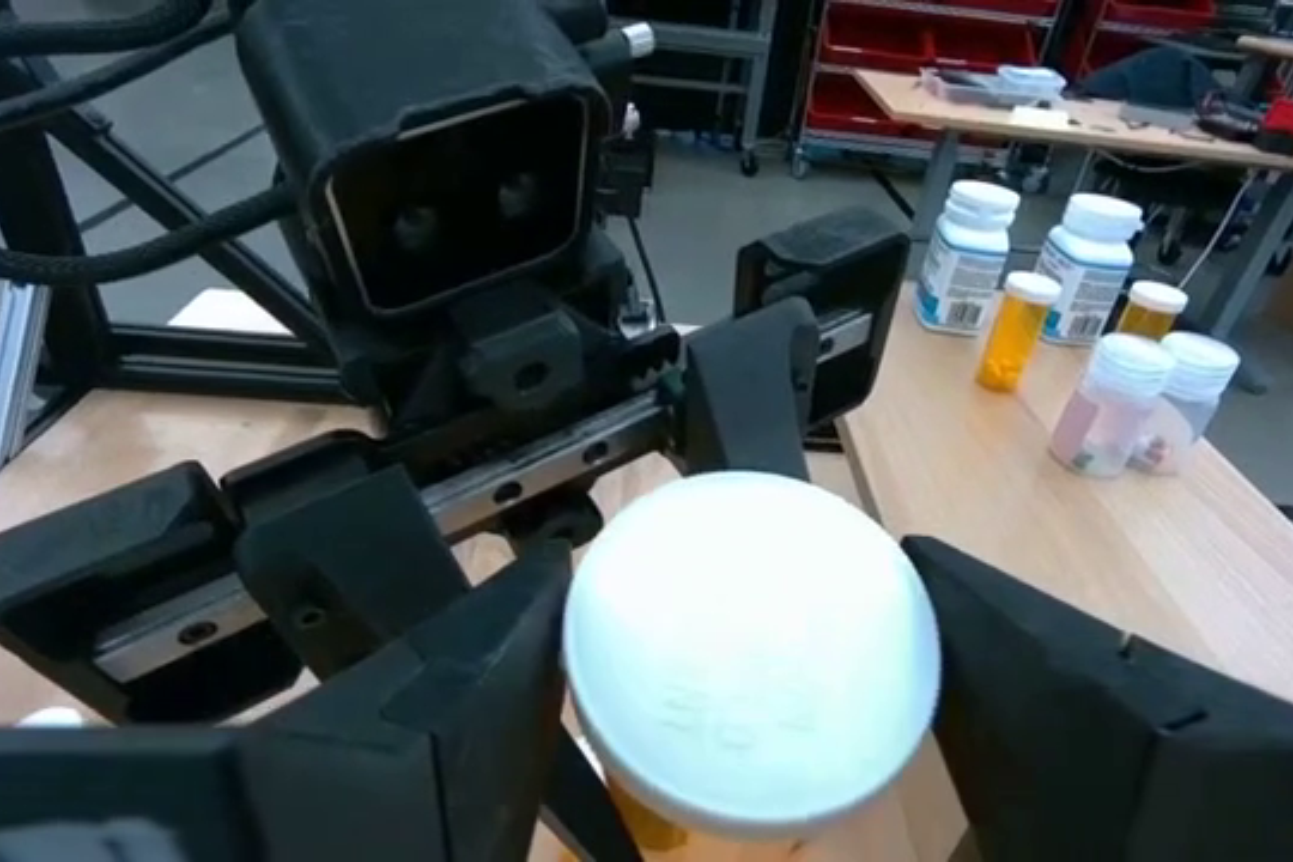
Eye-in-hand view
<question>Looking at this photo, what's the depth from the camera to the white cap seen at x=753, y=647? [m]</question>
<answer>It's roughly 0.091 meters from the lens.</answer>
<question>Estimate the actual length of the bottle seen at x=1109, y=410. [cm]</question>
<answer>Best guess, 6.6 centimeters.</answer>
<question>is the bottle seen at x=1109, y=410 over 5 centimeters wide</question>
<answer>no</answer>
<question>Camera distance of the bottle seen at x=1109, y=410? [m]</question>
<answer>It's roughly 0.348 meters from the lens.</answer>
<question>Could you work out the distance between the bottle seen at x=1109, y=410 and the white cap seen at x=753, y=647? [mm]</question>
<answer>roughly 324 millimeters</answer>
